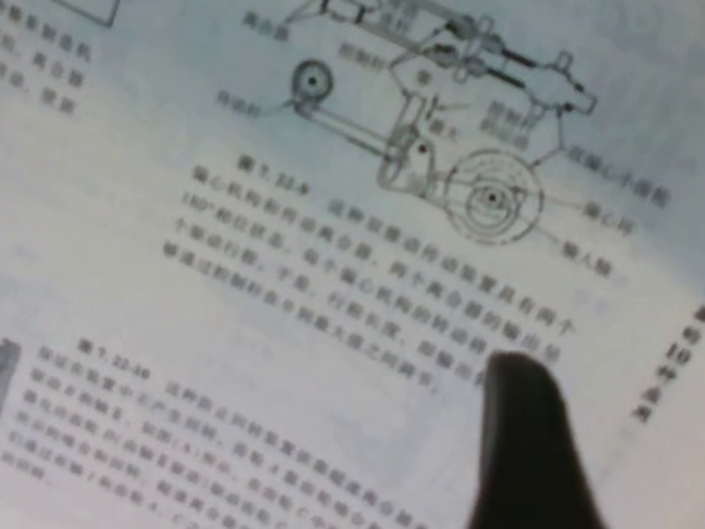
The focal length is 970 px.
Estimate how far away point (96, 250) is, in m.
0.180
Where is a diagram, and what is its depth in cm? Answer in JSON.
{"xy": [480, 109], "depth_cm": 15.4}
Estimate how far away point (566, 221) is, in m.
0.154
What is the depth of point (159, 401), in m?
0.183
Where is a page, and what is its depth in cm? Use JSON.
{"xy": [334, 82], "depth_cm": 15.9}
